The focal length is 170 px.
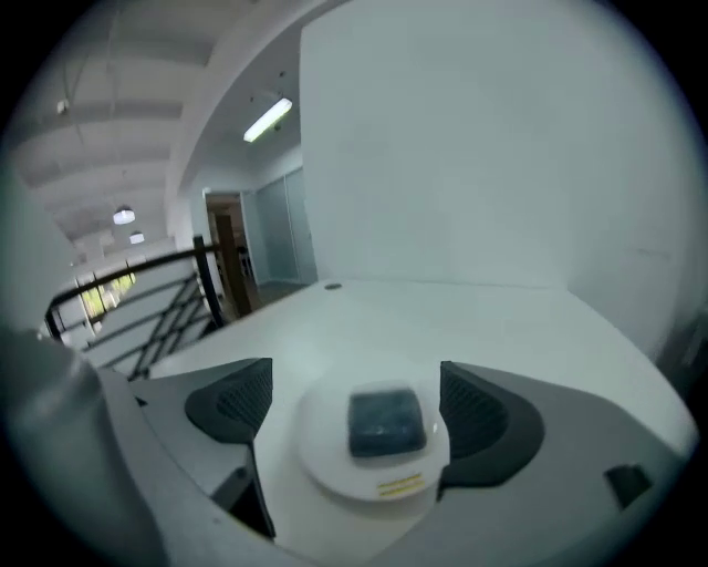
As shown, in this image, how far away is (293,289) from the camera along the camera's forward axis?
3523mm

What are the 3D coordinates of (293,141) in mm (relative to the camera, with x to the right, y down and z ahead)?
(-1233, -2850, 2686)

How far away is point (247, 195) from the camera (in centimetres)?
352.8

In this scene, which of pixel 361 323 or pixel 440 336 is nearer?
pixel 440 336

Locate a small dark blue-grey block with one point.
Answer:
(385, 423)

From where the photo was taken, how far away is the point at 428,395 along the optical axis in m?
0.159

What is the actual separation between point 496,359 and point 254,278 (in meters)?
4.878

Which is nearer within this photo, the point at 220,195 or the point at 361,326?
the point at 361,326

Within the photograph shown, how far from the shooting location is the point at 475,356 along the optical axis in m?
0.198

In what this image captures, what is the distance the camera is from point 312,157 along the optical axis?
22.75 inches

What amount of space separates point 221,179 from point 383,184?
4.519 m

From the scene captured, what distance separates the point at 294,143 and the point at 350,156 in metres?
3.427

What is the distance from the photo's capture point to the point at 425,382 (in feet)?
0.584

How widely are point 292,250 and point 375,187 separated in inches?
135.45

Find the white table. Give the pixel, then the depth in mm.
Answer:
[475,320], 278 mm

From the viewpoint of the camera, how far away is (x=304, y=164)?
60.5 cm

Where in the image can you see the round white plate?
(376, 478)

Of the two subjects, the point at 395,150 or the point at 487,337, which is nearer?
the point at 487,337

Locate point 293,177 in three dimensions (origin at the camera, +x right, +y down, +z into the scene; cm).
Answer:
(-122.9, -210.2, 294.9)

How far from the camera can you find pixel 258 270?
4100mm
